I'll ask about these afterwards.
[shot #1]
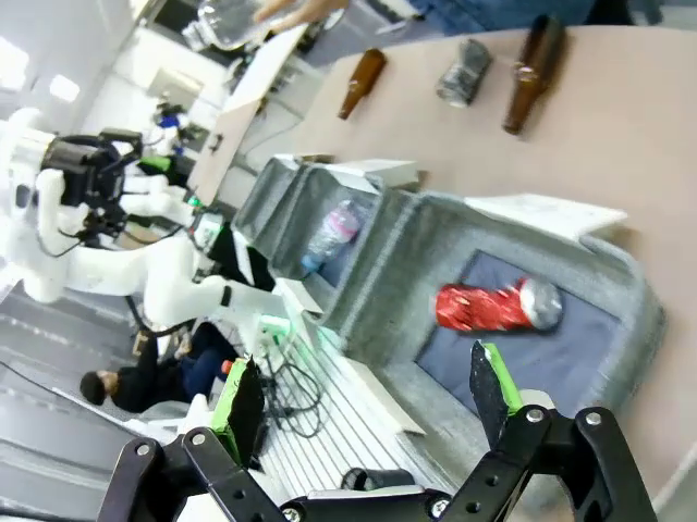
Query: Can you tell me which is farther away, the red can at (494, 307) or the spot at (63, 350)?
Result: spot at (63, 350)
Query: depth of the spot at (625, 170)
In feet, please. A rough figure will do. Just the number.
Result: 1
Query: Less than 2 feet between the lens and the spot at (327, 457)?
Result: No.
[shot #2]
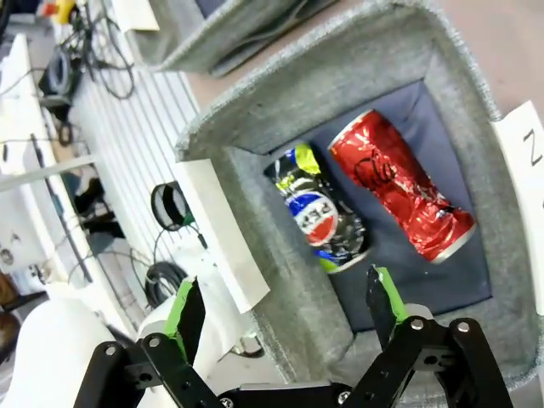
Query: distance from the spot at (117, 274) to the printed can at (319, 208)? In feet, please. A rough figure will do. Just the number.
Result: 2
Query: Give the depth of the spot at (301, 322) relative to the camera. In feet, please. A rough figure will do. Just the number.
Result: 1
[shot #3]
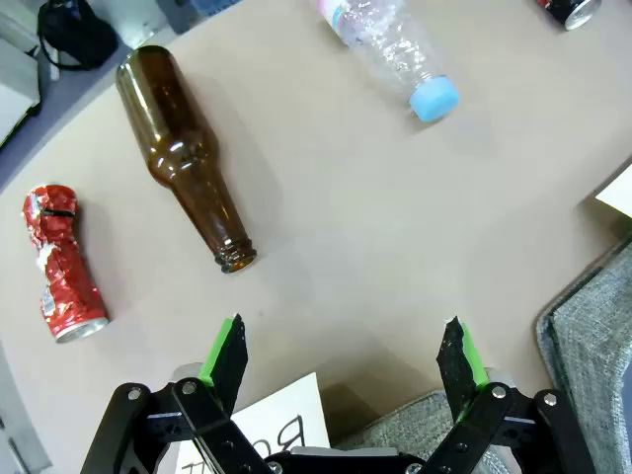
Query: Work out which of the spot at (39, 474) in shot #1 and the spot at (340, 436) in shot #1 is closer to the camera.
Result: spot at (340, 436) in shot #1
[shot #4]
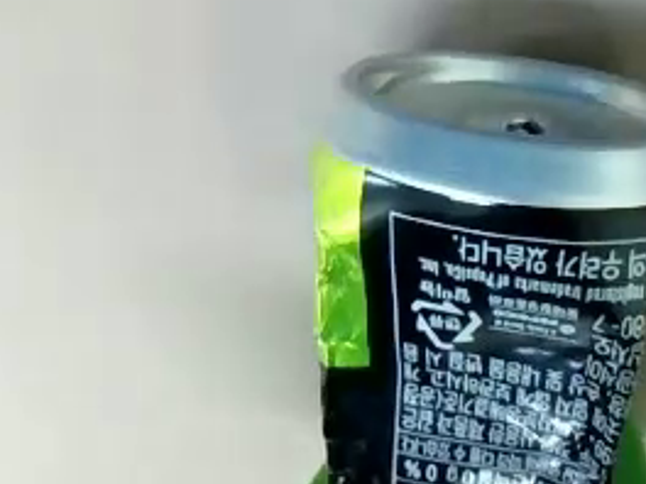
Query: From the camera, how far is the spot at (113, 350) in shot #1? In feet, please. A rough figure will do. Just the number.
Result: 13
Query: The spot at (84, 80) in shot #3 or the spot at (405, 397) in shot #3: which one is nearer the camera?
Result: spot at (405, 397) in shot #3
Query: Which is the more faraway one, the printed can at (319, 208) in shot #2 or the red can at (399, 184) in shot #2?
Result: printed can
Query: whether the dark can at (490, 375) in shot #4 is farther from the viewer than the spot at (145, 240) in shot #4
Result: No.
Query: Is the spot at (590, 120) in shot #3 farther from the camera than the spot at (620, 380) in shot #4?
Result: Yes.
